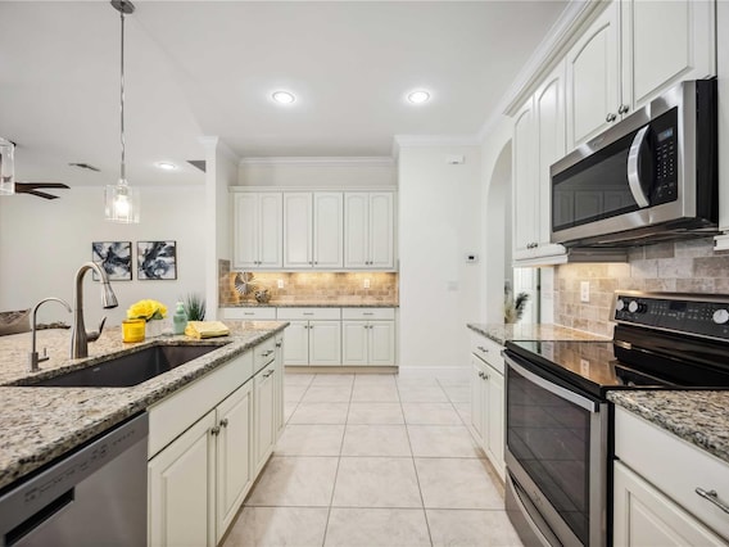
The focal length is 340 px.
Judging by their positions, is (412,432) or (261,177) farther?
(261,177)

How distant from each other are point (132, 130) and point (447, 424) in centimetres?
463

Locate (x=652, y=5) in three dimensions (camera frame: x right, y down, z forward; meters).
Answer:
(1.04, -0.96, 1.21)

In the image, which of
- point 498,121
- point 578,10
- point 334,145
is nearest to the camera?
point 578,10

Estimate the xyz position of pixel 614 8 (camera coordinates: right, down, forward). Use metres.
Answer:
(1.04, -1.11, 1.40)

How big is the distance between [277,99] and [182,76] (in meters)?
0.78

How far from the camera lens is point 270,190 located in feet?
15.0

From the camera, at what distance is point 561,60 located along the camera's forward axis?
1.80 m

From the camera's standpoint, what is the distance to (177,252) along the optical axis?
6.30m

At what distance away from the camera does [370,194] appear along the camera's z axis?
4.47 meters

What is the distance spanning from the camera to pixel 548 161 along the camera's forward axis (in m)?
1.92

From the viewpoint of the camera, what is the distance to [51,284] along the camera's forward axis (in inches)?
248

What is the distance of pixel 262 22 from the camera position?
87.3 inches

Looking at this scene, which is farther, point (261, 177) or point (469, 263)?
point (261, 177)

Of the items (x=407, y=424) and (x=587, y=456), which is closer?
(x=587, y=456)

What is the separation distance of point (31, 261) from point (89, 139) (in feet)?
11.9

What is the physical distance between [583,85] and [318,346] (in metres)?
3.63

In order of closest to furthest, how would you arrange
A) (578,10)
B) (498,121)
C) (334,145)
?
(578,10)
(498,121)
(334,145)

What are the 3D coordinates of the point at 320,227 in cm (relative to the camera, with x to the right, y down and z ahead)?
(-59, -61, 453)

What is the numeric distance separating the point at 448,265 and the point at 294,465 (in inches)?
107

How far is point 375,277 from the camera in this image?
4823 mm

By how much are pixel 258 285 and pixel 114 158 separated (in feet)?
9.11

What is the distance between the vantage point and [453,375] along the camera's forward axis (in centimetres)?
403
